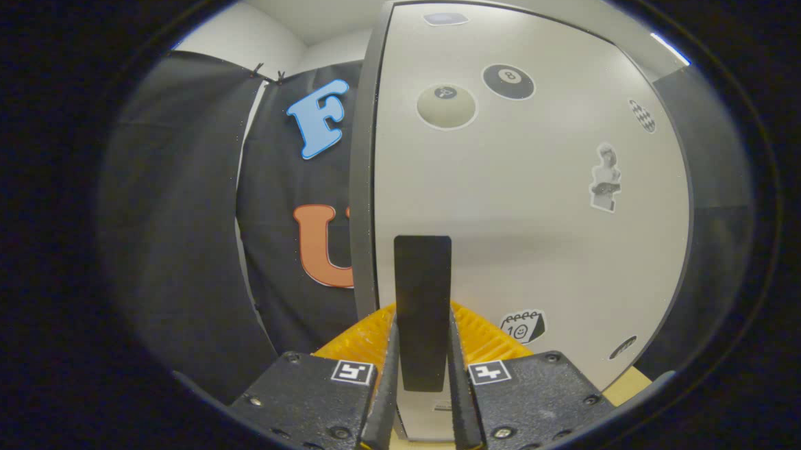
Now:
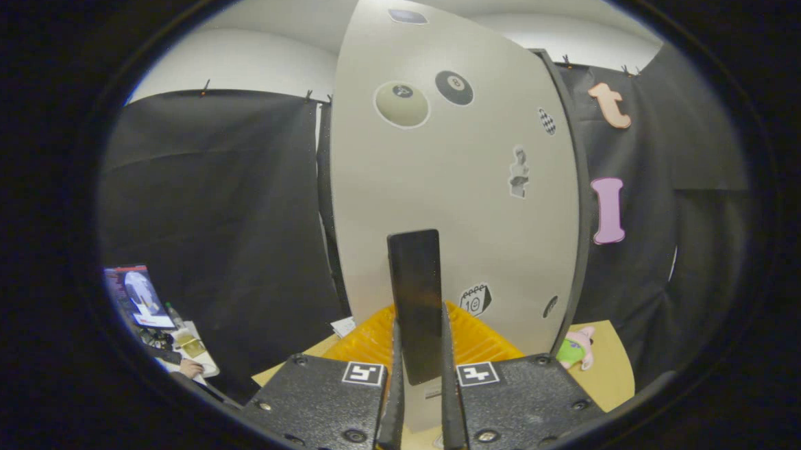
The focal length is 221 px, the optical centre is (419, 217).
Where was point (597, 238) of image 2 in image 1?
hidden
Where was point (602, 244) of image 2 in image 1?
hidden
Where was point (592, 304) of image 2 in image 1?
hidden
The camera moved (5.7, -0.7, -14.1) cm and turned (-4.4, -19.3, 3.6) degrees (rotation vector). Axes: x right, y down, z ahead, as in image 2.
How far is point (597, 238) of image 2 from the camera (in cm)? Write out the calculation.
Same point in image 1: hidden, so can't triangulate
Depth by eye ≈ 69.9 cm
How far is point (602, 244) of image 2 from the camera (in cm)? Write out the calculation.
Same point in image 1: hidden, so can't triangulate
Depth by eye ≈ 69.1 cm
